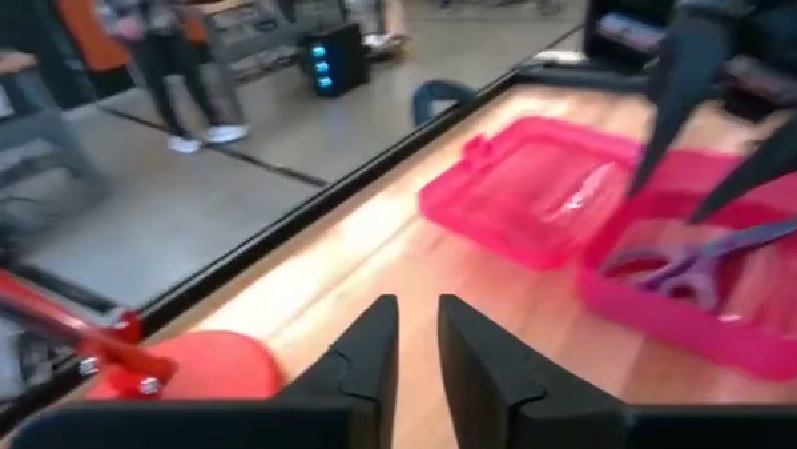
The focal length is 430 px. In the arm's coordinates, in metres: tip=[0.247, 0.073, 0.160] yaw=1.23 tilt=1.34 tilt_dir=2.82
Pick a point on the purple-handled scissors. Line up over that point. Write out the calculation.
Purple-handled scissors: pixel (683, 271)
Where the gripper would land: below the picture
Gap right in the picture ≈ 0.198 m
Gap up in the picture ≈ 0.174 m
Picture right, in the arm's axes = (cos(yaw), sin(yaw)) = (cos(1.23), sin(1.23)) = (0.334, 0.942)
Picture up, in the arm's axes = (-sin(yaw), cos(yaw)) = (-0.942, 0.334)
Move = gap right × picture right + gap up × picture up = 0.198 × (0.334, 0.942) + 0.174 × (-0.942, 0.334) = (-0.098, 0.245) m
Target = tip + move = (0.247, 0.073) + (-0.098, 0.245) = (0.149, 0.318) m
Length of the move = √((-0.098)² + 0.245²) = 0.264 m
Already lined up (within 0.02 m)? 0.264 ≥ 0.02, so no
